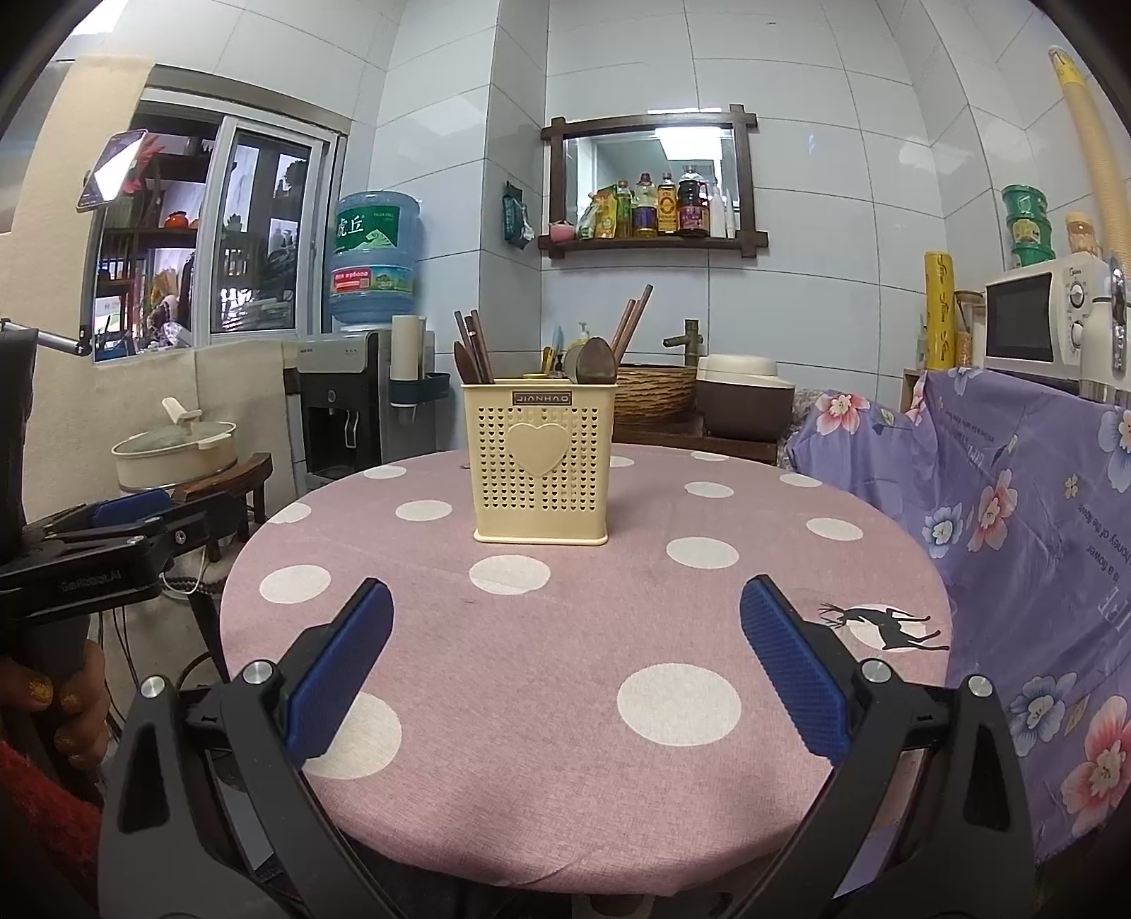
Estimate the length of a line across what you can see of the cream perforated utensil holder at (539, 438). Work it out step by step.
True size ≈ 13.0 cm
Opposite edges: (470, 460), (609, 462)
Apparent size = √((609 - 470)² + (462 - 460)²) = 139 px
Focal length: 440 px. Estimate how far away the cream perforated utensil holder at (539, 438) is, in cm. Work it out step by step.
Distance from the camera = focal length × true size / apparent size = 440 × 13.0 / 139 = 41.2 cm
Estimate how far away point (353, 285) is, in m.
1.006
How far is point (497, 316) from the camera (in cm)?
125.3
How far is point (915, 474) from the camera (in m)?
0.754
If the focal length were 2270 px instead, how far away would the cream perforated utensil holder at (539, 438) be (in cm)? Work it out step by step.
Distance from the camera = focal length × true size / apparent size = 2270 × 13.0 / 139 = 212.3 cm
